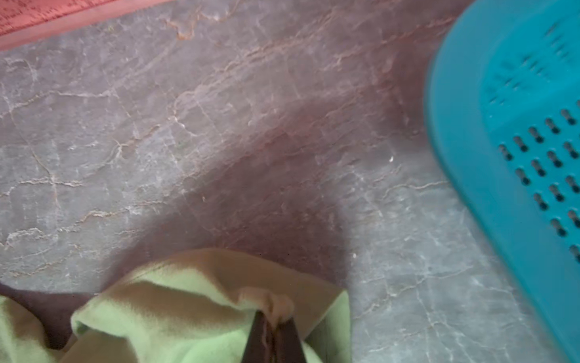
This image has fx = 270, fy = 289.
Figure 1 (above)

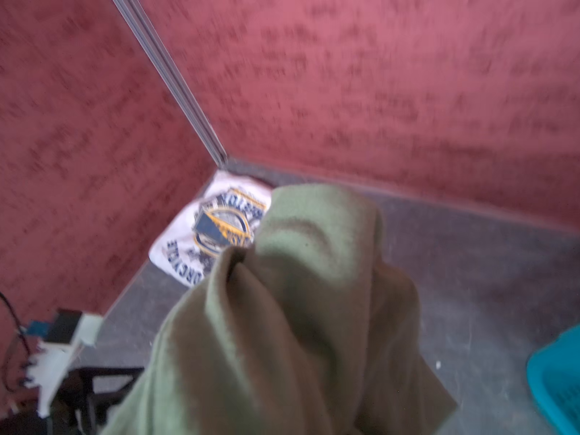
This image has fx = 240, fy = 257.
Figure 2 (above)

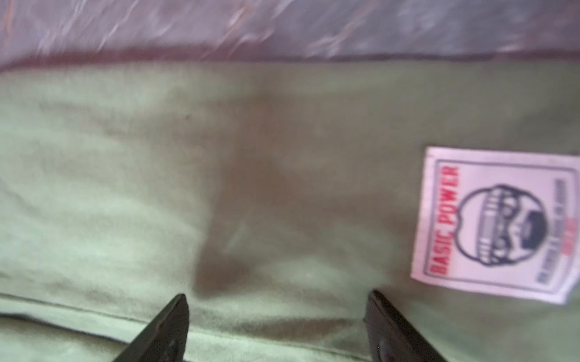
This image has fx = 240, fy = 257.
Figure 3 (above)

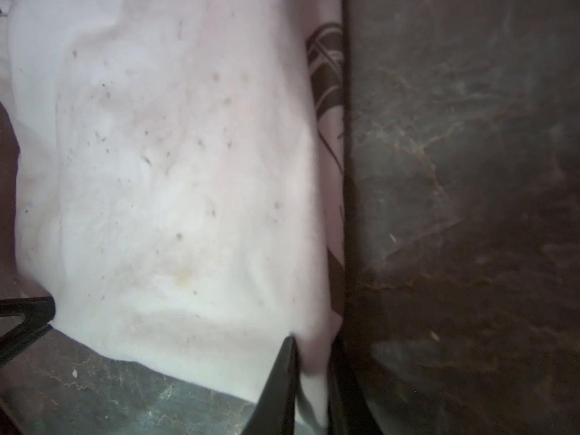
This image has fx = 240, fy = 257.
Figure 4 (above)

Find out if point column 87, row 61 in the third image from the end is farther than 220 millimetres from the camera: Yes
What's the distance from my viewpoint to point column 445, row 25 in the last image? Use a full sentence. From where the picture was taken, point column 445, row 25 in the last image is about 69 millimetres away.
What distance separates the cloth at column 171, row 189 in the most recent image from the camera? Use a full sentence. The cloth at column 171, row 189 in the most recent image lies at roughly 110 millimetres from the camera.
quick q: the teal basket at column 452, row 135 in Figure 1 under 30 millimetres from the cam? No
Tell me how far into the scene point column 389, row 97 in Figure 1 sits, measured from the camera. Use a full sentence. The distance between the lens and point column 389, row 97 in Figure 1 is 179 millimetres.
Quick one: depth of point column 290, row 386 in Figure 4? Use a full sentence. The distance between the camera and point column 290, row 386 in Figure 4 comes out to 73 millimetres.
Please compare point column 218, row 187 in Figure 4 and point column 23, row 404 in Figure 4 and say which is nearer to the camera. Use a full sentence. Between point column 218, row 187 in Figure 4 and point column 23, row 404 in Figure 4, the lens is nearest to point column 218, row 187 in Figure 4.
